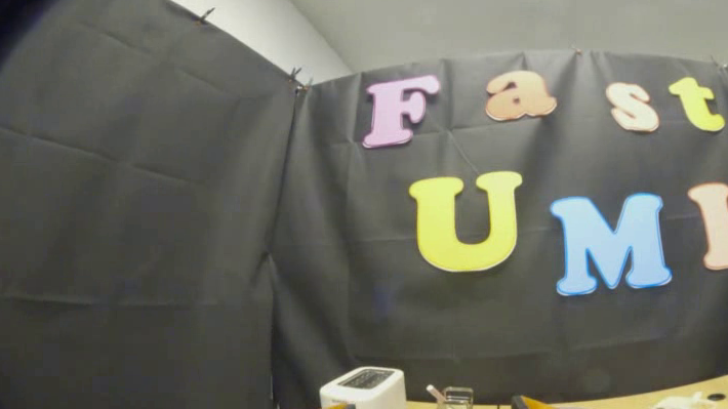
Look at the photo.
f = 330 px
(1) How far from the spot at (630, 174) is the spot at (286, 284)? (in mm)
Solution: 1238
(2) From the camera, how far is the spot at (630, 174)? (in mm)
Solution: 796
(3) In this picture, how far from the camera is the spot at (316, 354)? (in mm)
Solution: 974
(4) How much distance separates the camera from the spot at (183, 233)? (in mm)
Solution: 884
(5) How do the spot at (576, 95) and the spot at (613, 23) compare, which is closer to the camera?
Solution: spot at (576, 95)
